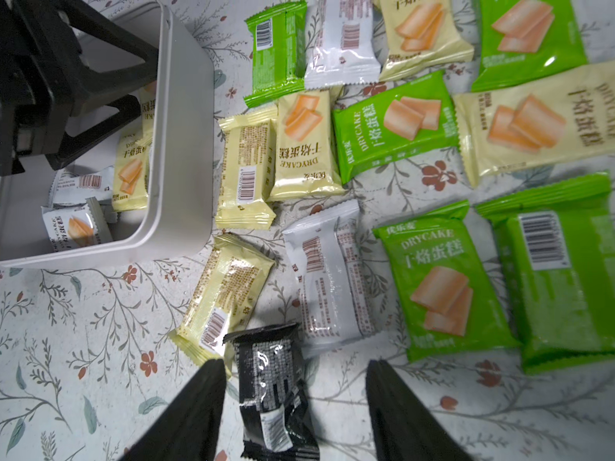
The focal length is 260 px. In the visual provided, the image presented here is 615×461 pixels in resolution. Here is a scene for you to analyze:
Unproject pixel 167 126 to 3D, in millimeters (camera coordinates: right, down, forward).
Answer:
(-96, -67, 173)

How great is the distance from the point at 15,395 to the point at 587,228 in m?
0.462

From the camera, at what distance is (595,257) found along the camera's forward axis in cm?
12.3

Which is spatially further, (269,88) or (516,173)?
(269,88)

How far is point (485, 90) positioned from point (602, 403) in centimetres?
16.0

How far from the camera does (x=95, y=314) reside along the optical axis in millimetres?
234

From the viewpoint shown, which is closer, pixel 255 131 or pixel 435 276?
pixel 435 276

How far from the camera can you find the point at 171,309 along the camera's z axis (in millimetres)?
210

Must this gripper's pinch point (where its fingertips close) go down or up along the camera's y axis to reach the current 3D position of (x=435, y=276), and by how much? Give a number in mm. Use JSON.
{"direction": "up", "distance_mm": 26}

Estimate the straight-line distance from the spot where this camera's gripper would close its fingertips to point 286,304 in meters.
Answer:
0.086

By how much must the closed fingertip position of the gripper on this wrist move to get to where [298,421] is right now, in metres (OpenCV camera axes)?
(-0.002, 0.056, 0.059)

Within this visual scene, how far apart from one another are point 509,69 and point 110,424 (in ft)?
1.202

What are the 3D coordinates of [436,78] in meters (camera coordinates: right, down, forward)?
(0.080, -0.088, 0.161)

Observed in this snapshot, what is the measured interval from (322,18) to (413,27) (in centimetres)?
6.5

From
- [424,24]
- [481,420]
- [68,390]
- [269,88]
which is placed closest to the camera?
[481,420]

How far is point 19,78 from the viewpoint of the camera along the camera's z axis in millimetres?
124

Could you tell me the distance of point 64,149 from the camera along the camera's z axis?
0.188m

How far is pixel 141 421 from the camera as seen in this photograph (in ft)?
0.652

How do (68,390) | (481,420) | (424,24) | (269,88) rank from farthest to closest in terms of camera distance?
(68,390) → (269,88) → (424,24) → (481,420)

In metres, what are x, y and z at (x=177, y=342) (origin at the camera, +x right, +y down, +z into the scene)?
(-0.093, 0.074, 0.182)

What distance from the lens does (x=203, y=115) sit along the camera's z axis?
0.215 metres

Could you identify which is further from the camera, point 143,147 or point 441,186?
point 143,147

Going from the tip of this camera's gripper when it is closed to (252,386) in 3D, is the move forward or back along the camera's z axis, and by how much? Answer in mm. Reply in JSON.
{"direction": "forward", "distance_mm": 49}

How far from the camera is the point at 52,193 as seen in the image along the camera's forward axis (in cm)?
25.3

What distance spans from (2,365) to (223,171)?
1.042ft

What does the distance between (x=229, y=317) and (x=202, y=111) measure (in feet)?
0.520

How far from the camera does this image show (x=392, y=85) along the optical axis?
18.6 centimetres
